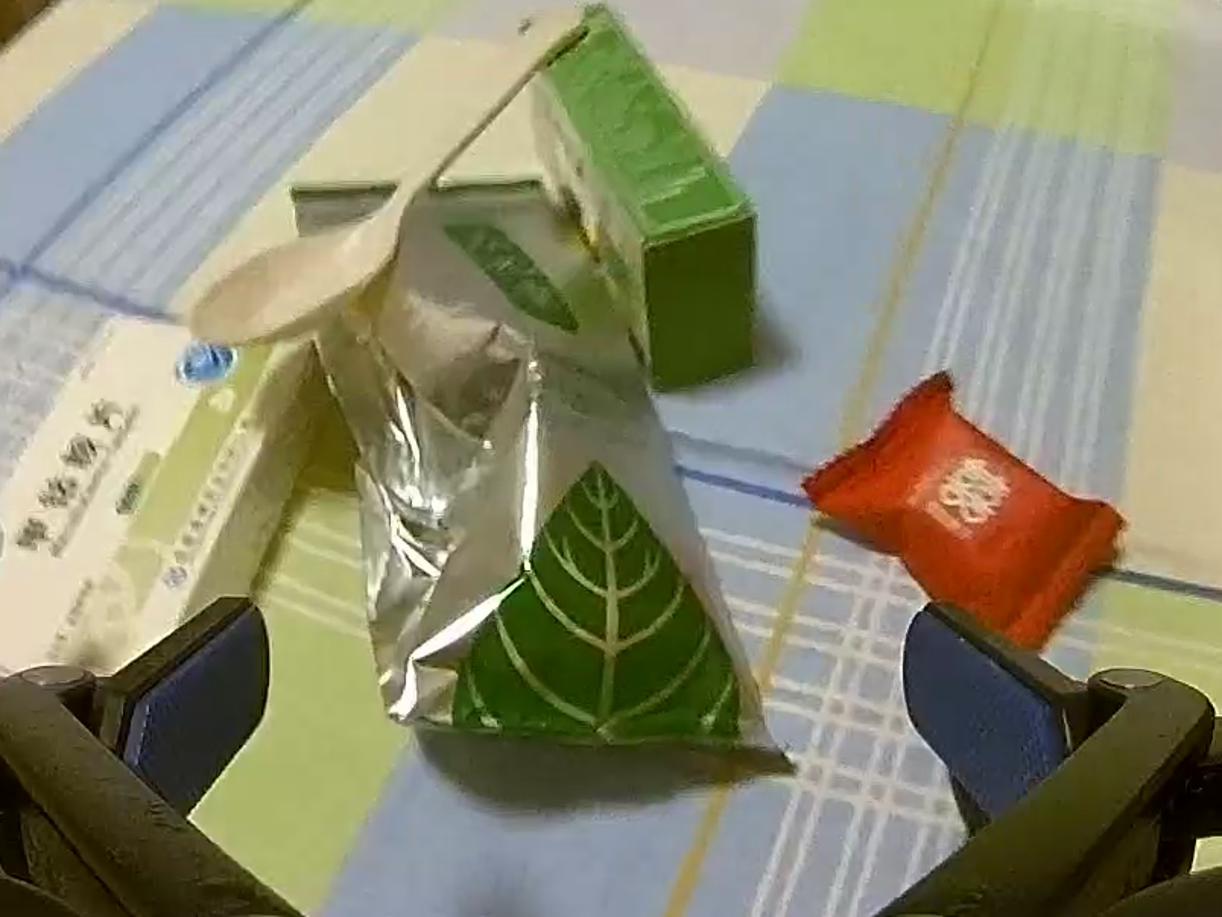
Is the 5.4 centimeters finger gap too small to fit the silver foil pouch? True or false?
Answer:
true
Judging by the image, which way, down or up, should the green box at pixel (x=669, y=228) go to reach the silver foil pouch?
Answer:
down
